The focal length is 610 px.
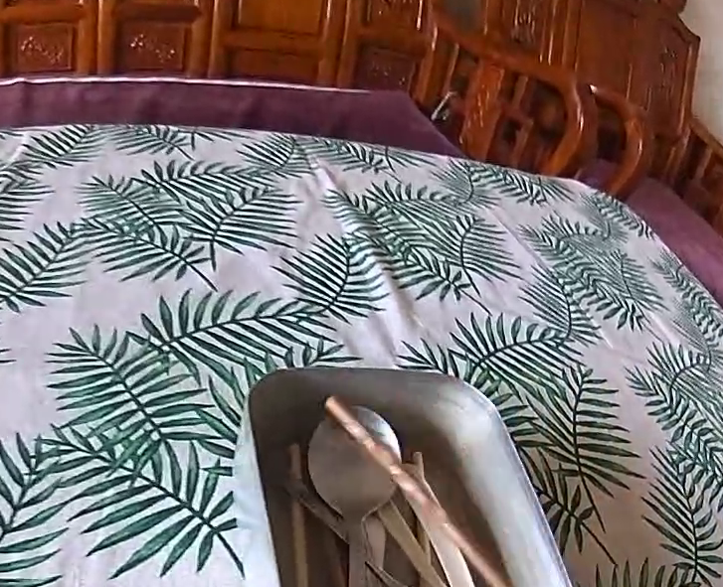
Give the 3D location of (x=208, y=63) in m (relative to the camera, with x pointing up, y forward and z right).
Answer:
(0.483, 1.167, -0.278)

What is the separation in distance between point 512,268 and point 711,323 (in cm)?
28.8

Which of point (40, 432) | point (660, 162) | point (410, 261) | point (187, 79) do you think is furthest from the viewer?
point (660, 162)

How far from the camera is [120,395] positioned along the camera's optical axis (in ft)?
0.965

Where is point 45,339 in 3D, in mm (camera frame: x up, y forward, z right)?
(-20, 313, -177)

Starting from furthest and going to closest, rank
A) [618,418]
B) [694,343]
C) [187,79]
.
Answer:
[187,79] > [694,343] > [618,418]

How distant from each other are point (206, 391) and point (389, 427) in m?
0.101

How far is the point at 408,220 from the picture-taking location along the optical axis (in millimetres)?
551

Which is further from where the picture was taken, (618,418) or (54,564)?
(618,418)

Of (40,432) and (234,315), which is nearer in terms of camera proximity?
(40,432)

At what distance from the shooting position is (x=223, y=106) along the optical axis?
1.018 m

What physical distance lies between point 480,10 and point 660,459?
1208 millimetres

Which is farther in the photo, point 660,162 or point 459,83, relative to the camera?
point 660,162

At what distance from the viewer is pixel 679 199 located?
1468 millimetres

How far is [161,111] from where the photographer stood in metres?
0.948

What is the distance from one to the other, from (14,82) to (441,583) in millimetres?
1124

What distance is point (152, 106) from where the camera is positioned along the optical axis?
95.9cm

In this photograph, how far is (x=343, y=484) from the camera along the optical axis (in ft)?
0.862

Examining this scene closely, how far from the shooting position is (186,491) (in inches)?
10.20

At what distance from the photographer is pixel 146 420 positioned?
11.26 inches

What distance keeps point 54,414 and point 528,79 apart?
3.017 feet

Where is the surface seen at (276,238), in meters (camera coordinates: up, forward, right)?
(0.042, 0.460, -0.062)

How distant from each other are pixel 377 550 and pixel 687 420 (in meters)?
0.328
